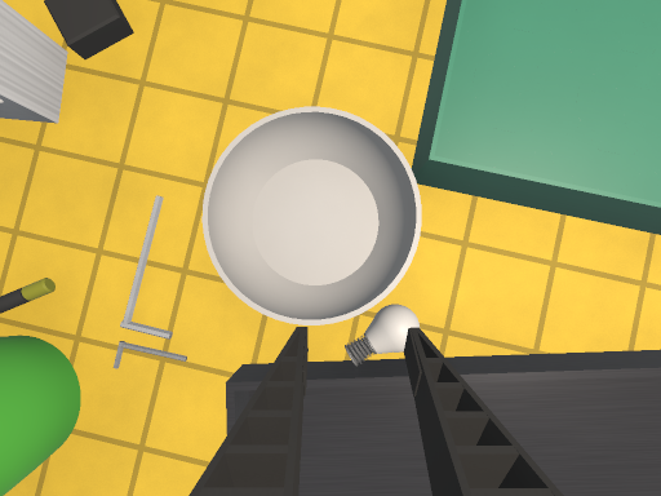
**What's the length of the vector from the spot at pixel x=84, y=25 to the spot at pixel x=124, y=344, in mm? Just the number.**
190

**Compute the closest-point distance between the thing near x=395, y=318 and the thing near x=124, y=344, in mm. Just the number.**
96

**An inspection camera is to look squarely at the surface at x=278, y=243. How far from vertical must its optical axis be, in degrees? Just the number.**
0

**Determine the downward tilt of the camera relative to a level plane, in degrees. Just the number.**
87

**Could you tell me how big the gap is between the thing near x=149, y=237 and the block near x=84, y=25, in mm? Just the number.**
99

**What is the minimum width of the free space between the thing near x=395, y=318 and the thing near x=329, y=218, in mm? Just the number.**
12

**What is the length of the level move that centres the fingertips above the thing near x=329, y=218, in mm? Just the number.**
59

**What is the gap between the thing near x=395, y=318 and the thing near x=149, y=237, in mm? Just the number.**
105

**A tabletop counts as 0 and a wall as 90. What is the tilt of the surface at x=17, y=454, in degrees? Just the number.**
86

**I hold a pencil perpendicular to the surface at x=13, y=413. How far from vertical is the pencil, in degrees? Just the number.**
87

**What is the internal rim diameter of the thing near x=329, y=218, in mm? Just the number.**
107

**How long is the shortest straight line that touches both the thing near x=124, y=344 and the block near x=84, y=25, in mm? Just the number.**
177

